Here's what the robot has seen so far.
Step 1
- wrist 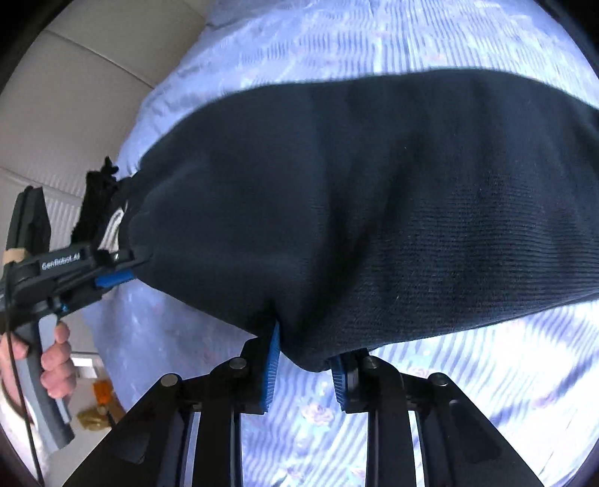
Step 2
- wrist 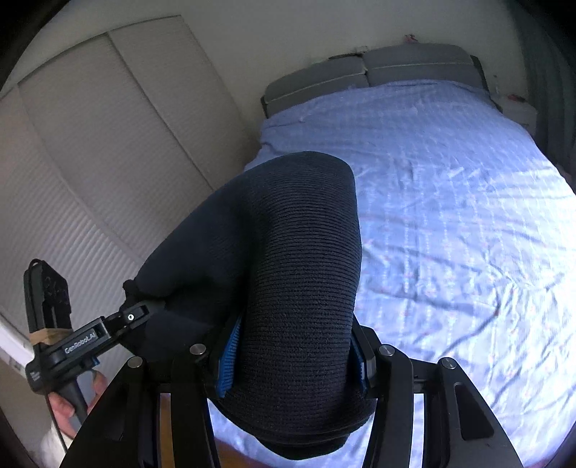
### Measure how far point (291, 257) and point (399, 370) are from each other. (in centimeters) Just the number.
6.0

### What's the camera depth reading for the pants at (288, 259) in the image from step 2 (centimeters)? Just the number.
8.7

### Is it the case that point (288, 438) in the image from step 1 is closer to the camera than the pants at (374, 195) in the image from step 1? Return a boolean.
False

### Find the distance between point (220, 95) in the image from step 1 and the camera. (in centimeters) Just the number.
24.9

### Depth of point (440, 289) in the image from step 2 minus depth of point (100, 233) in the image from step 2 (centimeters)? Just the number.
-61.4

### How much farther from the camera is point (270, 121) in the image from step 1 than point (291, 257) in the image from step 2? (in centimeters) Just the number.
5.1

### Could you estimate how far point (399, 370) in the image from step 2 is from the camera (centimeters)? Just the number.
6.2

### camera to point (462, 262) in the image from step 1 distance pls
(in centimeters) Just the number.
7.5

